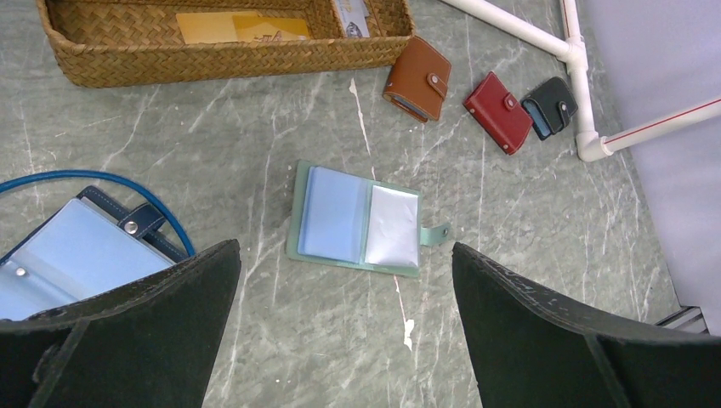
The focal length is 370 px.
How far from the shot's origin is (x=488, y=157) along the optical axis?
531 mm

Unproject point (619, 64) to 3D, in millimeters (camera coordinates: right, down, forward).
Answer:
(553, -303, 772)

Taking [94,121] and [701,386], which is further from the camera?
[94,121]

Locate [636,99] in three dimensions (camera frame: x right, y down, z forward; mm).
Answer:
(575, -221, 753)

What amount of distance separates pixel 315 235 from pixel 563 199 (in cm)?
43.4

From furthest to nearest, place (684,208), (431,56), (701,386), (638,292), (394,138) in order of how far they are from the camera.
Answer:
1. (684,208)
2. (638,292)
3. (431,56)
4. (394,138)
5. (701,386)

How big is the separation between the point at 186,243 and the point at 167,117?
122 millimetres

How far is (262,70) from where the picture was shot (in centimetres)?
38.1

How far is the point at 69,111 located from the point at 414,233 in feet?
1.147

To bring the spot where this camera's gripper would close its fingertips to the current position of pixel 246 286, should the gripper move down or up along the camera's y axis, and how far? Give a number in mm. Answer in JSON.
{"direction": "down", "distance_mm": 59}

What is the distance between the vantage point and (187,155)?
0.347 metres

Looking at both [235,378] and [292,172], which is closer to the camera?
[235,378]

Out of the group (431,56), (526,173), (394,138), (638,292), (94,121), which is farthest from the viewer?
(638,292)

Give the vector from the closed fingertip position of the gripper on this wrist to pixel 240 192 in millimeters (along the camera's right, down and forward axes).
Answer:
(-112, -31, 213)

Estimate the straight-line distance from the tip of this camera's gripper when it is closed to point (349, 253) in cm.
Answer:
24.3

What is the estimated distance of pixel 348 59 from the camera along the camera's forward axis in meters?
0.419

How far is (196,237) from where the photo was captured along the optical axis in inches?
13.21

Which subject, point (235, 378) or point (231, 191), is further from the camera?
point (231, 191)

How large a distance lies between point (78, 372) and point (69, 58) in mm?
313

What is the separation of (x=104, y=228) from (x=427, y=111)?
0.370 meters

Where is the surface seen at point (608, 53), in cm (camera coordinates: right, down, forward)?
(54.0, -33.2, 78.7)

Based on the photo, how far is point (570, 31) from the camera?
674 millimetres

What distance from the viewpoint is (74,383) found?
64 mm

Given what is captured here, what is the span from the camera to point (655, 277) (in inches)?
26.07

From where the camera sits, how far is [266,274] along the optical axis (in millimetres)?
357

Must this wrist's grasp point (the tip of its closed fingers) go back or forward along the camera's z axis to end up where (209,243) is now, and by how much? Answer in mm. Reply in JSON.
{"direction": "forward", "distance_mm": 190}
